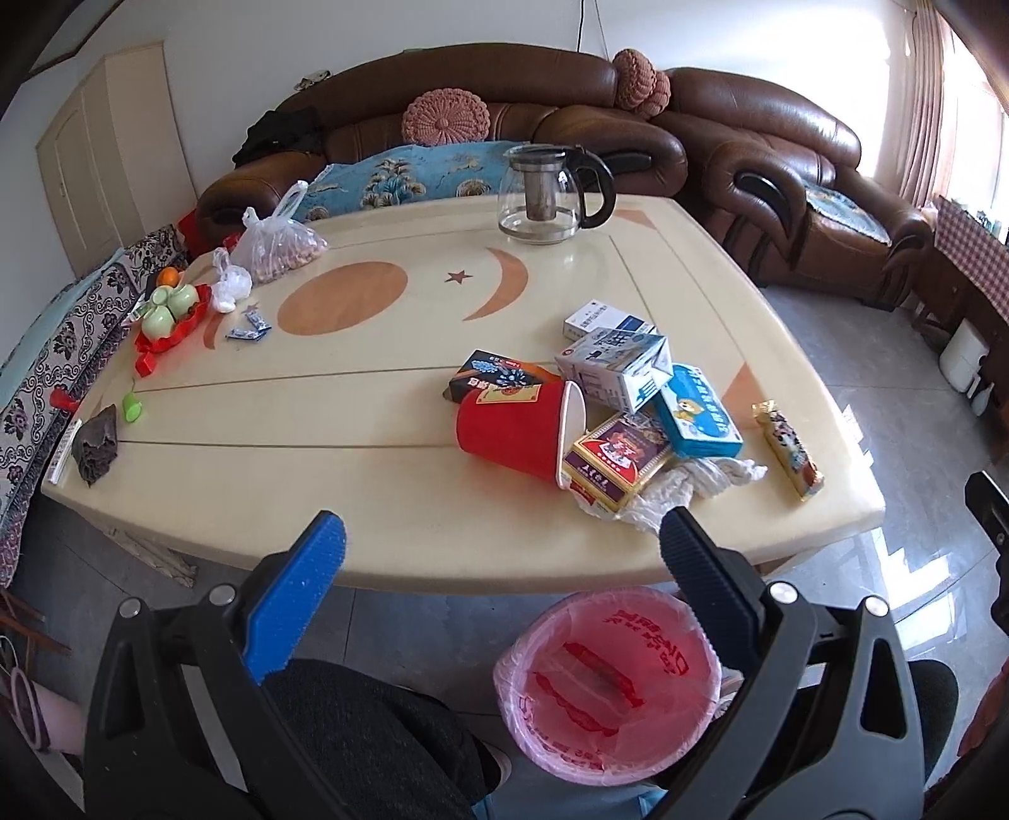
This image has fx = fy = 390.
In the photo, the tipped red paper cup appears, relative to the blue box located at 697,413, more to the left.
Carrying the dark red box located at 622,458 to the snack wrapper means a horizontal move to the right in the frame.
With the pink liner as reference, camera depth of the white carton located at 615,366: closer.
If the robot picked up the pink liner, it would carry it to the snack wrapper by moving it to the right in the frame.
